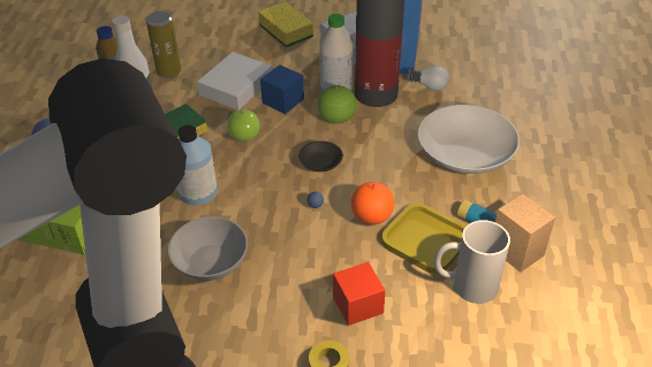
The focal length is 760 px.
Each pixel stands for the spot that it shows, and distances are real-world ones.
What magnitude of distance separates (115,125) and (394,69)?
2.897ft

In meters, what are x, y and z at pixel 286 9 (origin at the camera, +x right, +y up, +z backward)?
(-0.090, 0.391, -1.722)

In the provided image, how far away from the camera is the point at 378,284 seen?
1128mm

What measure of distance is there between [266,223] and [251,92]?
353mm

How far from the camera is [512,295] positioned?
118.6cm

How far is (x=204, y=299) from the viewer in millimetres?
1183

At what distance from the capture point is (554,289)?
3.918 ft

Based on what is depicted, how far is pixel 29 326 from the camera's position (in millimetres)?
1149

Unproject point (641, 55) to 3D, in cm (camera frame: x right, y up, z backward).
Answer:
(66.5, 27.0, -164.0)

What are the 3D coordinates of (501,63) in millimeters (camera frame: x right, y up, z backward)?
(370, 252, -1626)

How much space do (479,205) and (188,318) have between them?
20.94 inches

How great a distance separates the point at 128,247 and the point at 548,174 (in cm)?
85.1

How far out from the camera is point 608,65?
161.8 centimetres

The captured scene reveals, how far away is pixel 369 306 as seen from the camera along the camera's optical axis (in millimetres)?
1133

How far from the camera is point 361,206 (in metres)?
1.25

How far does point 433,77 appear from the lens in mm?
1526
